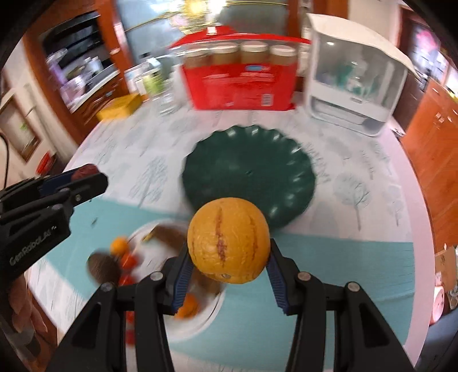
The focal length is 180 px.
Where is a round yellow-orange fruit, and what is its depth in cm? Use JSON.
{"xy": [228, 233], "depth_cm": 8.3}
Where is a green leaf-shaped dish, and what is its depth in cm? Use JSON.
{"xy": [255, 164], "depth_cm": 32.6}
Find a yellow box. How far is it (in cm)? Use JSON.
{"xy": [120, 107], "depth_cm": 47.6}
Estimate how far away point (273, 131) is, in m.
0.346
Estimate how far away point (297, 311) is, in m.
0.061
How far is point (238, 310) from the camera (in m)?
0.210
